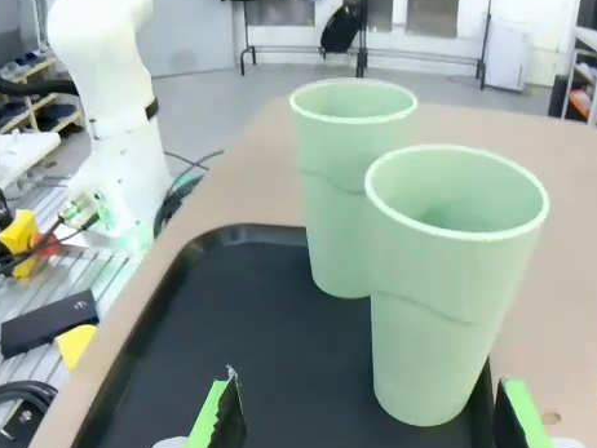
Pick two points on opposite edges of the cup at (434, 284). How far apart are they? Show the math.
True size ~ 6.9 cm
Edge pixels: (374, 287), (520, 282)
Apparent size = sqrt((520 - 374)**2 + (287 - 282)**2) = 146 px
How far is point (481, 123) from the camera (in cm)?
68.7
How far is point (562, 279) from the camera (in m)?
0.406
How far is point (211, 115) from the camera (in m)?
2.933
